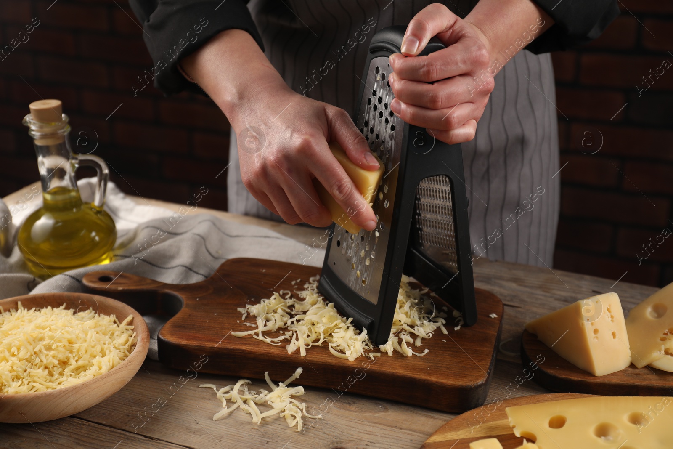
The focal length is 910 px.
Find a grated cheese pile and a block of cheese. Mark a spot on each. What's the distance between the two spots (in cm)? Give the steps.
Grated cheese pile: at (338, 328), depth ≈ 69.7 cm
Block of cheese: at (587, 334), depth ≈ 65.7 cm
Gap in the image plane ≈ 17.9 cm
Depth gap = 69.7 − 65.7 = 4.0 cm
Straight-line distance = √(gap in the image plane² + depth gap²) = √(17.9² + 4.0²) = 18.3 cm
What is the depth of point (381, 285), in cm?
67.6
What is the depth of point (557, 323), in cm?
68.0
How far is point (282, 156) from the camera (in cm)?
68.2
